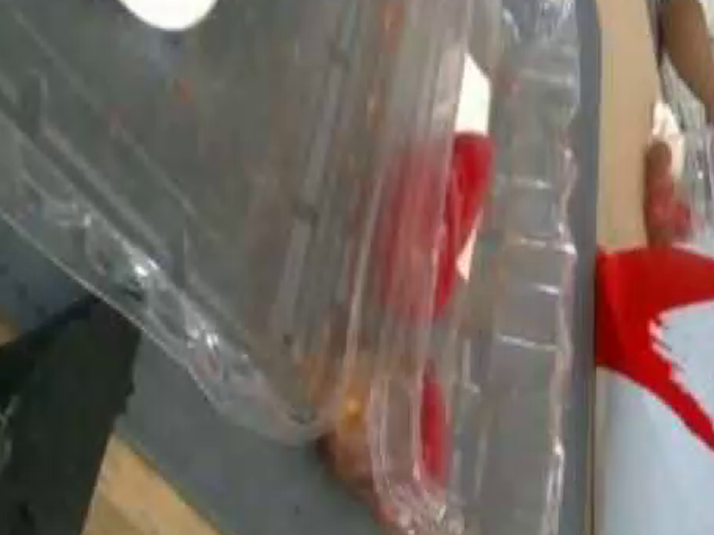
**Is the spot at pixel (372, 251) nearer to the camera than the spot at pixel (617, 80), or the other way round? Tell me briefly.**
The spot at pixel (372, 251) is closest.

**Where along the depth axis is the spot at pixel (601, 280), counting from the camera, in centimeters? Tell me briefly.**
Maybe 44.5 centimetres.

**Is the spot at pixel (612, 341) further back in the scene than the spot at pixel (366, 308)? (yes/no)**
Yes

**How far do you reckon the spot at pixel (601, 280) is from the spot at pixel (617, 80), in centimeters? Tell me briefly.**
It comes to 19.2 centimetres.

